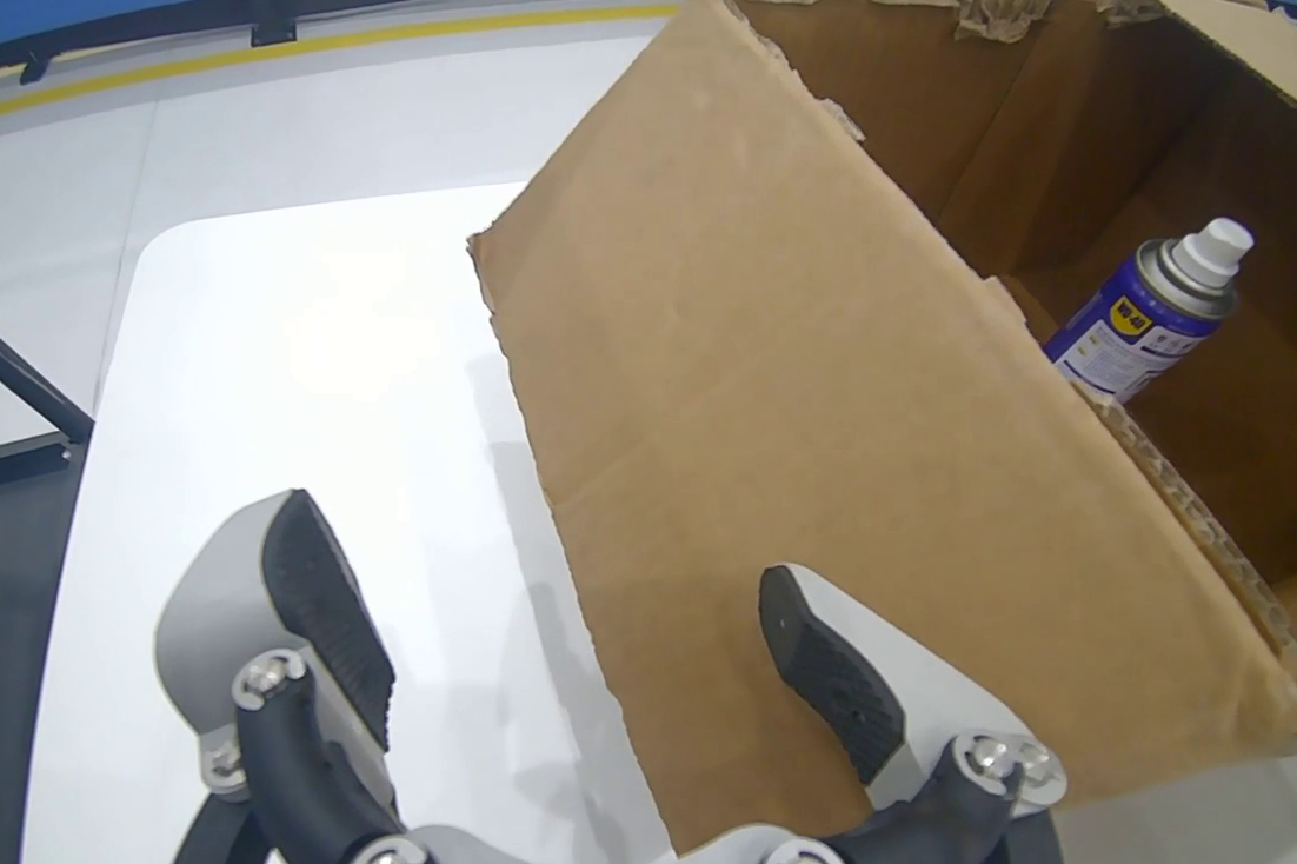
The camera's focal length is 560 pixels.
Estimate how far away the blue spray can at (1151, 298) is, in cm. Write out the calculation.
Real span: about 4.3 cm
Edge pixels: (1119, 266), (1197, 344)
Span in pixels = sqrt((1197 - 1119)^2 + (344 - 266)^2) = 110 px
Depth = focal length * real span / span in pixels = 560 * 4.3 / 110 = 21.9 cm
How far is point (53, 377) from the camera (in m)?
0.998
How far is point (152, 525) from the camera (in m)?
0.249
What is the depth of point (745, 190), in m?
0.152
